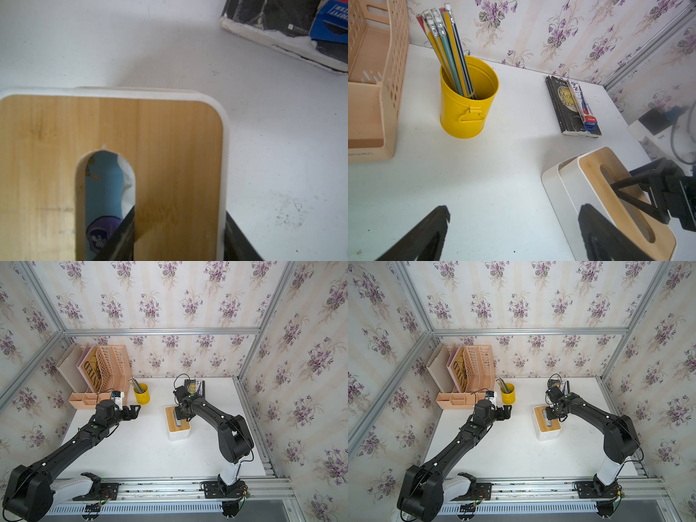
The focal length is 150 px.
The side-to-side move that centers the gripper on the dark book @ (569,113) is one hundred seventy-two millimetres to the right.
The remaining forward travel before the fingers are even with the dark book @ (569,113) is three hundred seventy-two millimetres.
